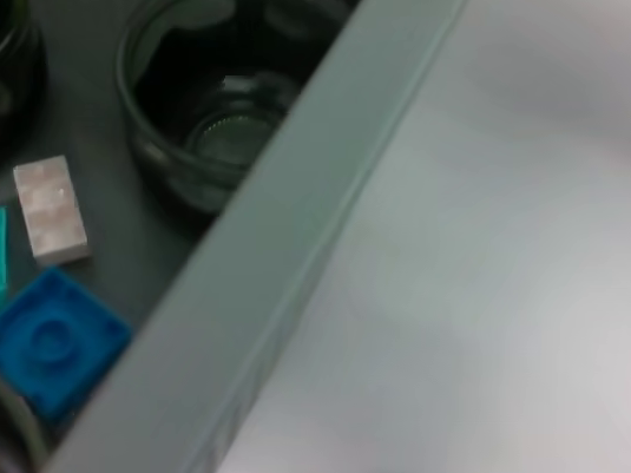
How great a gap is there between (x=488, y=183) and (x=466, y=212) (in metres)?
0.016

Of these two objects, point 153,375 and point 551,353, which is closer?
point 153,375

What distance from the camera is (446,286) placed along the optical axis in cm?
24.3

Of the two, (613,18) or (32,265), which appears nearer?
(32,265)

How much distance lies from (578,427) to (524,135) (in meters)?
0.107

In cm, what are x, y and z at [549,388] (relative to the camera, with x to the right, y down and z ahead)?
(7.4, 4.8, 23.3)

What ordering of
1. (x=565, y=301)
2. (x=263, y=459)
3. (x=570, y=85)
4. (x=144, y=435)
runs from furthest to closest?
1. (x=570, y=85)
2. (x=565, y=301)
3. (x=263, y=459)
4. (x=144, y=435)

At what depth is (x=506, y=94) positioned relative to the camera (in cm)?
28.0

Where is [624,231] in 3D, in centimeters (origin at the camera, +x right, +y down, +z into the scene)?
(11.0, -0.2, 26.1)

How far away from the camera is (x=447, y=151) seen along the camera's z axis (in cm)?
26.6

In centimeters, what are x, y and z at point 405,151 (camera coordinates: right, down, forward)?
(3.3, -3.1, 26.4)

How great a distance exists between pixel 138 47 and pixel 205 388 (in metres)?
0.170

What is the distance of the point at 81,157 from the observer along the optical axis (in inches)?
9.58

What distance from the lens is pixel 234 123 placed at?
0.823 feet

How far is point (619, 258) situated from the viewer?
0.840ft

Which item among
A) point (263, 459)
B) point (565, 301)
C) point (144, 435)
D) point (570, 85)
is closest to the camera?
point (144, 435)

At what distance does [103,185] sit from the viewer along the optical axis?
240 millimetres

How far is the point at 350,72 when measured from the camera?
7.7cm

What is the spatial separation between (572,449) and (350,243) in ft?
0.309

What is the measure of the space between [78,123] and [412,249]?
0.406 ft

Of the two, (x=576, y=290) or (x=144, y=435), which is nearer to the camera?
(x=144, y=435)

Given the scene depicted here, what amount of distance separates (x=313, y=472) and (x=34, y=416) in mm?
86

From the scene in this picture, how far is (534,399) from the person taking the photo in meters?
0.231
